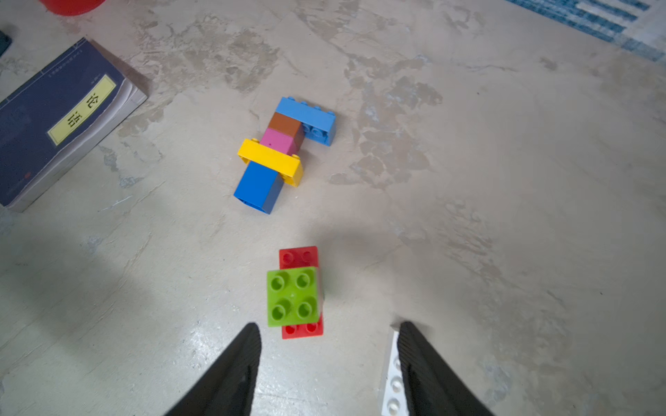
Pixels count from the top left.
The alignment correction needed for the pink brick seen at x=276, y=140 in the gripper's own frame is 58 mm left and 34 mm up.
The green brick seen at x=295, y=285 is located 63 mm from the end effector's fingertips.
The camera sees the pink brick seen at x=276, y=140 at a depth of 250 mm.
